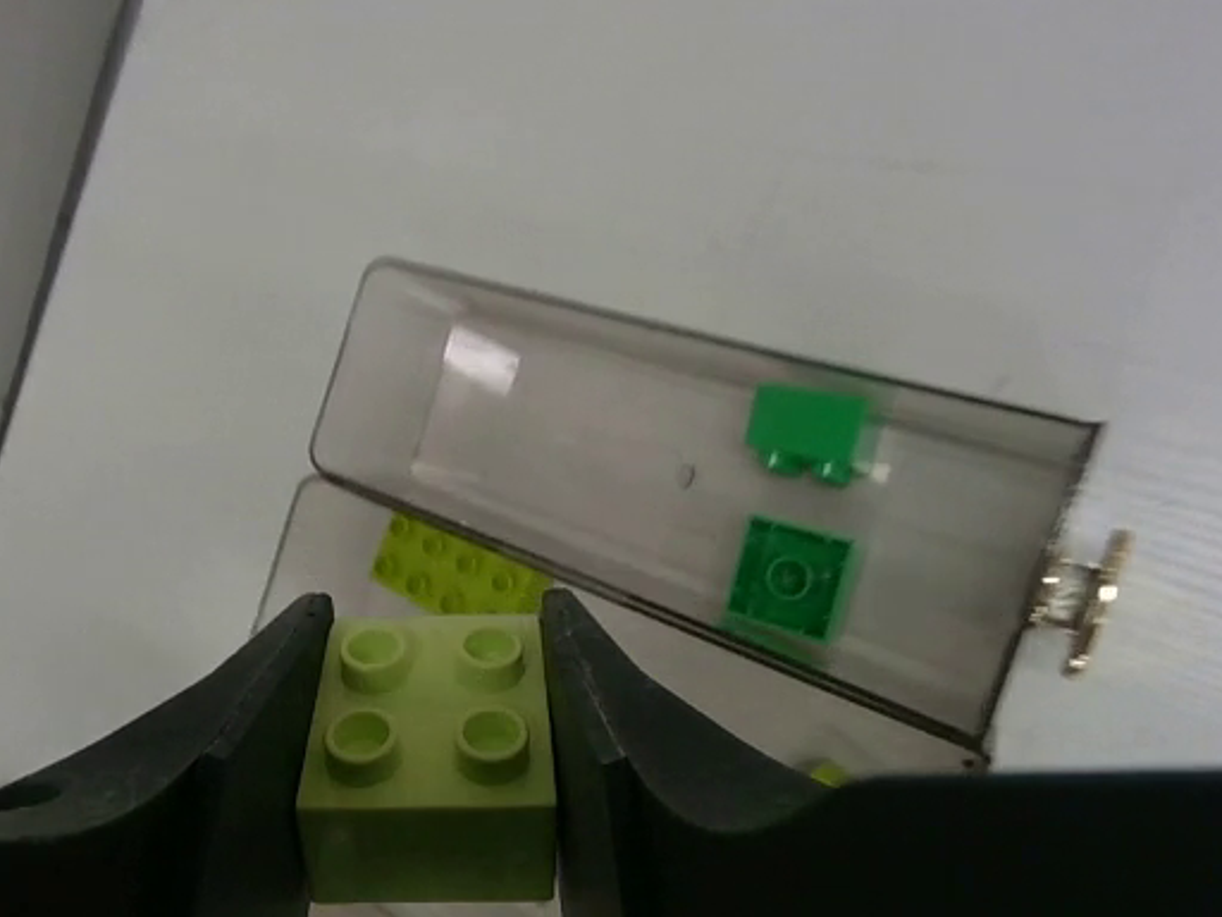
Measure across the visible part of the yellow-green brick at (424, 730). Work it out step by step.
Actual span ≈ 3.8 cm
Edge pixels: (423, 617), (427, 901)
Span in pixels = √((427 − 423)² + (901 − 617)²) = 284 px
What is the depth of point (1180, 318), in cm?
25.3
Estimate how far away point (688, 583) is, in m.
0.315
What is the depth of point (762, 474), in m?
0.306
